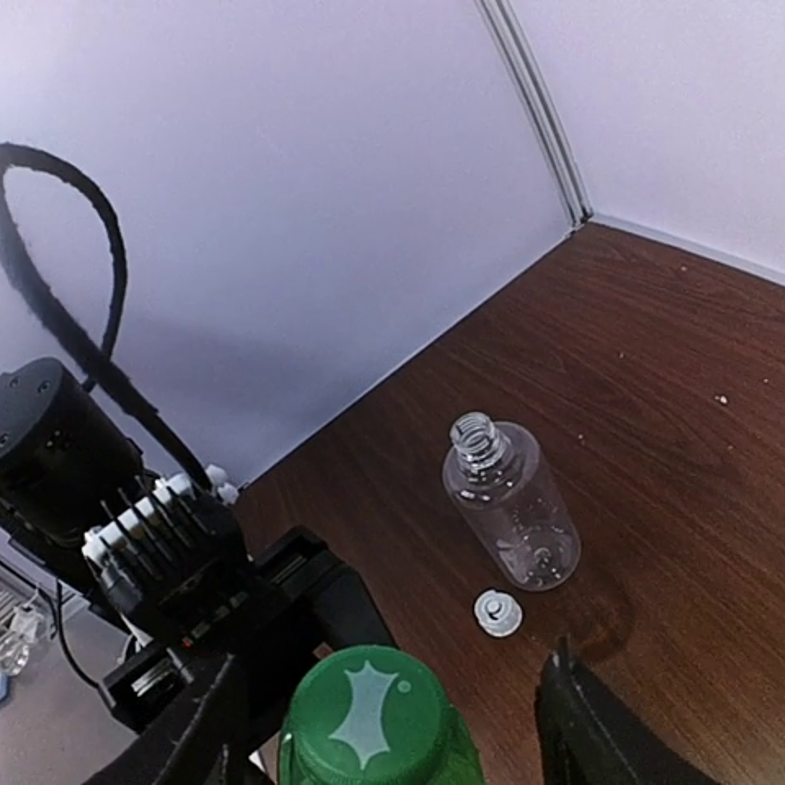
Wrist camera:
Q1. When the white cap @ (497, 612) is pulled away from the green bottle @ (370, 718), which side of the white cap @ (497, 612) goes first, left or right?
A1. Right.

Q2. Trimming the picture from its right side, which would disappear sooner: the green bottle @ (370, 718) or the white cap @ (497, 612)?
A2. The white cap.

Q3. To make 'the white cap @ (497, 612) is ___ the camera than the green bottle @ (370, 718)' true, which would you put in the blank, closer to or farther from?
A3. Farther from.

